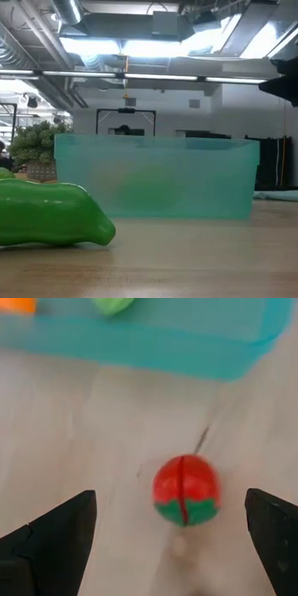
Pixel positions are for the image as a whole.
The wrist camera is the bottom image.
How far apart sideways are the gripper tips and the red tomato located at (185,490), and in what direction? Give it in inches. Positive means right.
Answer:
+0.6
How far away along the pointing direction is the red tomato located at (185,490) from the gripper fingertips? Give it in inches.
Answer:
1.6
